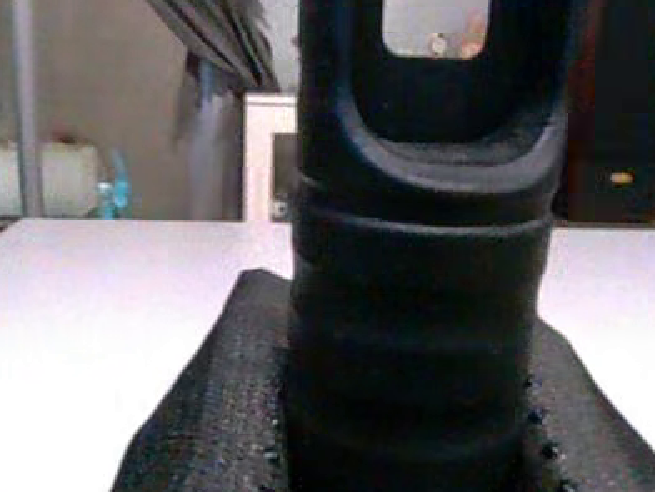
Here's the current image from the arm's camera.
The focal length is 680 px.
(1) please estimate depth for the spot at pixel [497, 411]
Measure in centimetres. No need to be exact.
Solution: I'd estimate 6 centimetres.
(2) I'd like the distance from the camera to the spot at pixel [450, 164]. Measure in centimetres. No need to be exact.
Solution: That's 6 centimetres.
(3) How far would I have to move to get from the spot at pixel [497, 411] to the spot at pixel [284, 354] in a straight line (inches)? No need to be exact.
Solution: My estimate is 1 inch.
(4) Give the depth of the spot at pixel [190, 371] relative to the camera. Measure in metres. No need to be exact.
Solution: Somewhere near 0.07 metres.
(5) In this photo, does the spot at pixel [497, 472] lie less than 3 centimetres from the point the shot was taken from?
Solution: no
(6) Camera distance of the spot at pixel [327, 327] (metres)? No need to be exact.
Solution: Depth: 0.06 metres.
